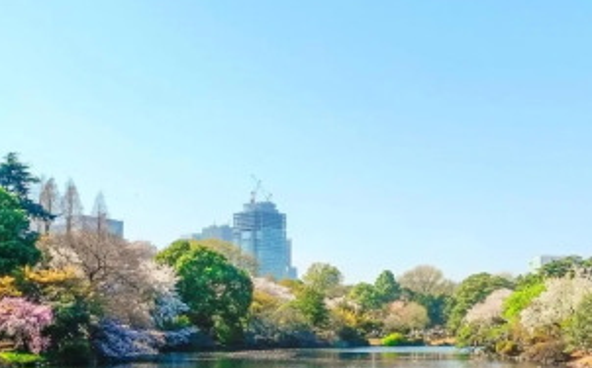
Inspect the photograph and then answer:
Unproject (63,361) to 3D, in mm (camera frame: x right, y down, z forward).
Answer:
(-15306, 11837, 53630)

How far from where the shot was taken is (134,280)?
6528cm

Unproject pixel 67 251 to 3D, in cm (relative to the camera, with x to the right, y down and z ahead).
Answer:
(-1823, 553, 6549)

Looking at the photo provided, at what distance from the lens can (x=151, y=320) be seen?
6637cm

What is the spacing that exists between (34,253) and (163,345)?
18983mm

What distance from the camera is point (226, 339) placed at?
7889cm

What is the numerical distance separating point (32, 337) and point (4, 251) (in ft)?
21.0

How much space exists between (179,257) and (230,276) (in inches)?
213

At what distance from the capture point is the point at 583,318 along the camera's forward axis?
49.9 m

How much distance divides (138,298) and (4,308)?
17.4 m

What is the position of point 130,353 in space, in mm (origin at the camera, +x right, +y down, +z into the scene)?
(-12294, 12753, 60059)

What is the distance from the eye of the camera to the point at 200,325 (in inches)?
3083

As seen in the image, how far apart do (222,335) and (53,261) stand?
20069 millimetres

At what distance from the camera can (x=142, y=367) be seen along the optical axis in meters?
51.2

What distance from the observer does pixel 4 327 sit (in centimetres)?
4741

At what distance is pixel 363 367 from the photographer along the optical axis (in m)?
55.6

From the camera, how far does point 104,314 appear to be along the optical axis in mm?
58892
